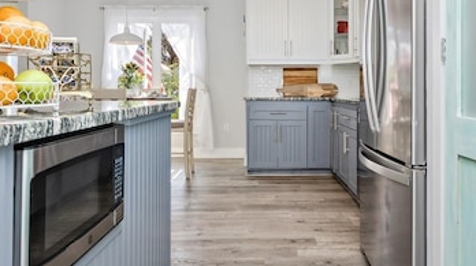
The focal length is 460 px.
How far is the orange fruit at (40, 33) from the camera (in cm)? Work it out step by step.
Opposite edges: (38, 20), (41, 49)
Real size ≈ 6.8 cm
Size in the image = √((41 - 38)² + (49 - 20)²) = 29 px
Depth = focal length × real size / size in the image = 460 × 6.8 / 29 = 107.9 cm
